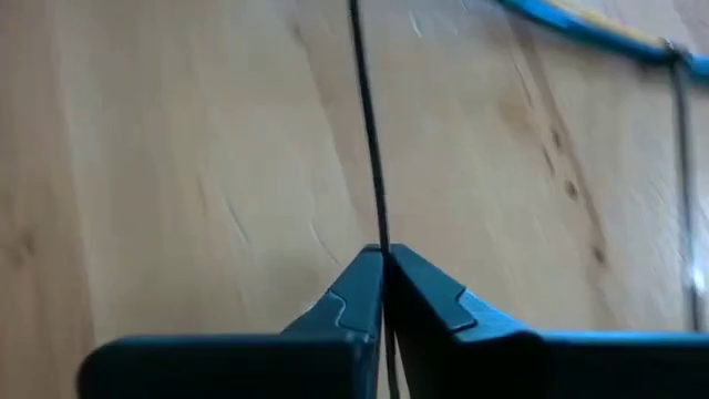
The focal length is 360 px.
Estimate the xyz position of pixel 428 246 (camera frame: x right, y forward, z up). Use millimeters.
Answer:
(26, 130, -16)

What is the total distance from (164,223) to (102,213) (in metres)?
0.020

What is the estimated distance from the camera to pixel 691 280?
14.3 centimetres

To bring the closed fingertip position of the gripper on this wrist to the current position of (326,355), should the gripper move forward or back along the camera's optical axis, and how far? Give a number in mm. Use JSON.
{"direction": "back", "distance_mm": 76}

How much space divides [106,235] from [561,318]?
0.528 ft

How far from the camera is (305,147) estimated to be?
0.131m

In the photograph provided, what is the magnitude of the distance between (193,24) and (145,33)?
0.017 meters

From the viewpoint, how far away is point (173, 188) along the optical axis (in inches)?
4.77

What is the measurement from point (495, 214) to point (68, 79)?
0.162 metres

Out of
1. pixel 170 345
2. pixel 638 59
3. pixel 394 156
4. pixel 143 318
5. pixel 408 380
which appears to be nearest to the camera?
pixel 170 345

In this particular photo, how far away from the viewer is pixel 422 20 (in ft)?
0.494

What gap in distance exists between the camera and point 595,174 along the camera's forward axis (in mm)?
147

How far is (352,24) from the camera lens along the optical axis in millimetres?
145

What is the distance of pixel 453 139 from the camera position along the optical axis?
141 mm

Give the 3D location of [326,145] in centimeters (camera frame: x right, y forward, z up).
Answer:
(-1.1, 13.2, 2.0)

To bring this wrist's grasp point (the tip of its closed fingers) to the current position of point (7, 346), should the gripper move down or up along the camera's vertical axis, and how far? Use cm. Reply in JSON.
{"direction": "down", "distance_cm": 2.4}

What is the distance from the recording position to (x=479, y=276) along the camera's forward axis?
0.428 feet

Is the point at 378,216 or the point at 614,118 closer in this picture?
the point at 378,216

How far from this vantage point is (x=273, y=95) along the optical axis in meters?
0.134

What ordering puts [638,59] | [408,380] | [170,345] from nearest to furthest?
[170,345] → [408,380] → [638,59]

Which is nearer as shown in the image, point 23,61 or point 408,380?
point 408,380

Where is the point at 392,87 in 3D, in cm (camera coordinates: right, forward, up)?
(1.5, 14.2, 4.5)

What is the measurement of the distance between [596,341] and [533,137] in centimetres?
12.9

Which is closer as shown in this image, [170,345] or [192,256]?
[170,345]

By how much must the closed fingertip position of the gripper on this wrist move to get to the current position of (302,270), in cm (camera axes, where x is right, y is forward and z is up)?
(-2.8, 1.2, -0.5)

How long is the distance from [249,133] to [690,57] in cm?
20.5

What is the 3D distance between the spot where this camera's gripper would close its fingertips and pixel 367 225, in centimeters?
2.2
